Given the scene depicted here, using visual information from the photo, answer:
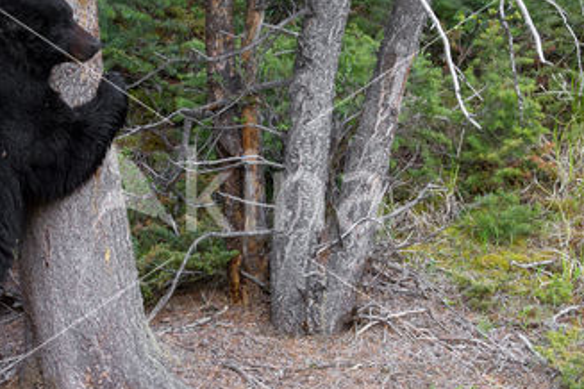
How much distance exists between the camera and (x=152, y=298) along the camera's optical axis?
510 inches

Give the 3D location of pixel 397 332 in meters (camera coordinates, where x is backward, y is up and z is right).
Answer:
(-11.85, -0.84, 0.64)

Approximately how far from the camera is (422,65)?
502 inches

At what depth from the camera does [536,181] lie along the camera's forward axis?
1441 centimetres

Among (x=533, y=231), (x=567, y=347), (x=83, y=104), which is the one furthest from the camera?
(x=533, y=231)

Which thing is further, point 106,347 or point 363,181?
point 363,181

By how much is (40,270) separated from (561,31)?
23.8 feet

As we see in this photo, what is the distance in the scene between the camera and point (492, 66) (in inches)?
552

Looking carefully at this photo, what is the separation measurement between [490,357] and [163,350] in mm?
2009

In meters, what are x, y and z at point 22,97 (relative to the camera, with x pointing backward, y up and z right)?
(-9.06, 0.45, -1.25)

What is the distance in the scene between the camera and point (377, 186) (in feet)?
39.5

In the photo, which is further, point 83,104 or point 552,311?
point 552,311

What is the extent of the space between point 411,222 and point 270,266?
7.50ft

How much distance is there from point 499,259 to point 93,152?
493 centimetres

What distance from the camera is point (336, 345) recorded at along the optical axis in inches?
457

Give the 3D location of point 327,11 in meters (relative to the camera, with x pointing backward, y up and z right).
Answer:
(-11.29, 1.05, 0.21)

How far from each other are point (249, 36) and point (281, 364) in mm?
2438

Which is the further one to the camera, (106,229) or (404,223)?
(404,223)

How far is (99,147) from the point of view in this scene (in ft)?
30.0

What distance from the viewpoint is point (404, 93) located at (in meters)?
12.7

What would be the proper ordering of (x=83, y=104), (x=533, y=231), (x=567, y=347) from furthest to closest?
(x=533, y=231) > (x=567, y=347) > (x=83, y=104)

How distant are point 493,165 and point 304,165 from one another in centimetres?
338

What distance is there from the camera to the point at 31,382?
392 inches
